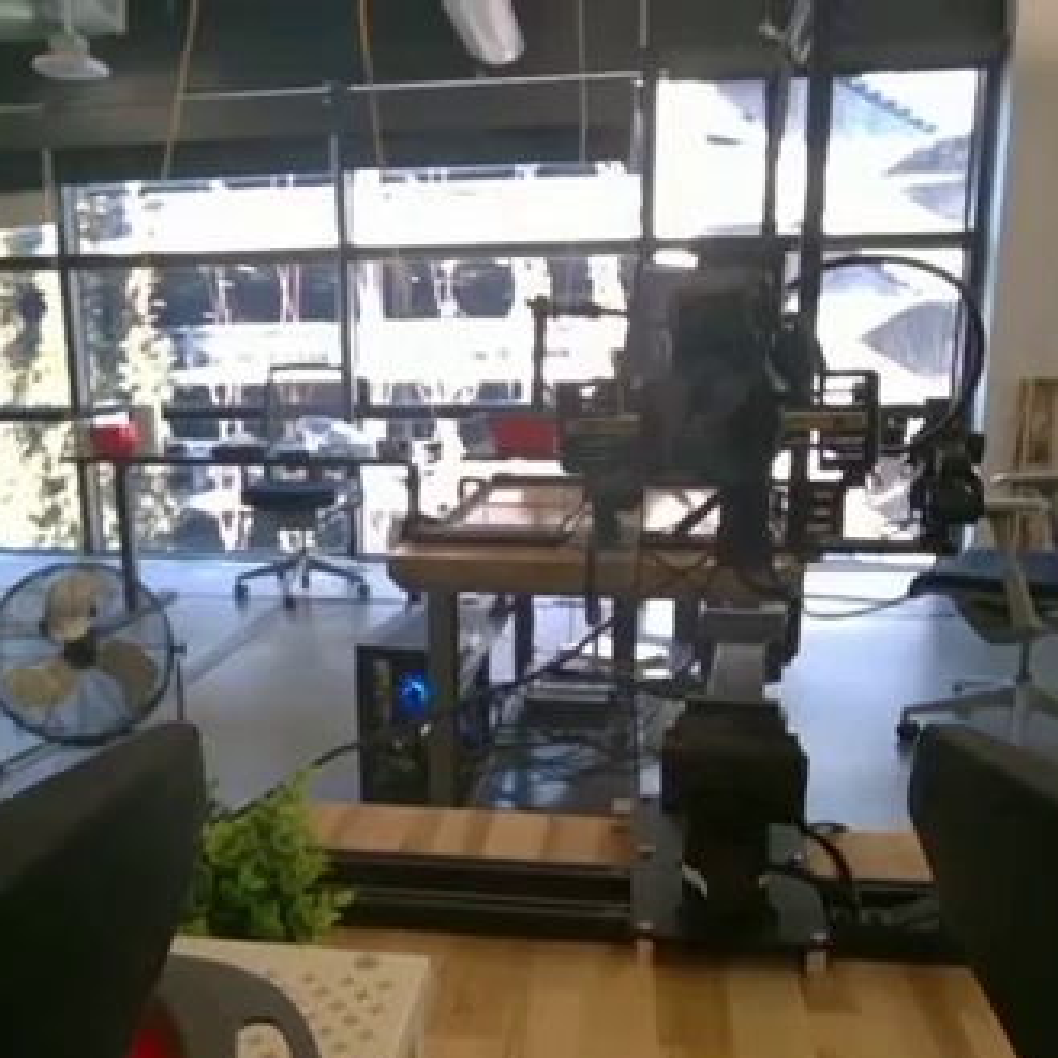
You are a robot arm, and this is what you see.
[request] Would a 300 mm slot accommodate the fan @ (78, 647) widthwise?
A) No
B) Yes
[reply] A)
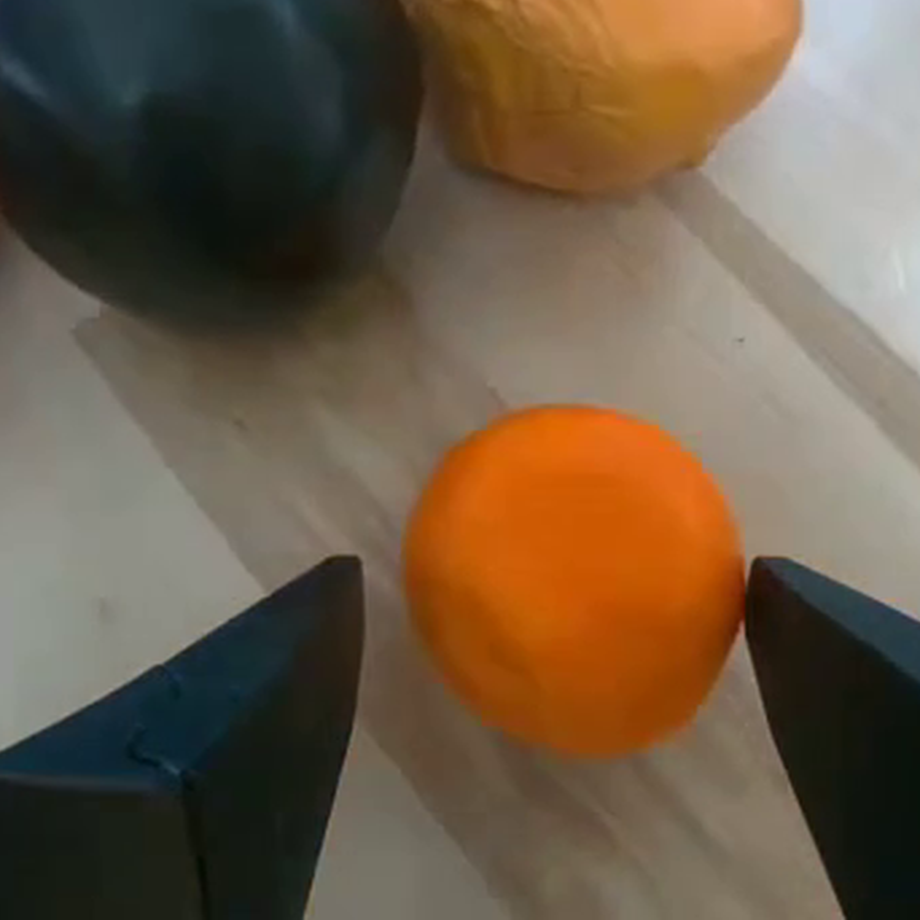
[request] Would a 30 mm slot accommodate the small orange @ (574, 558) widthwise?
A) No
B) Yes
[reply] A)
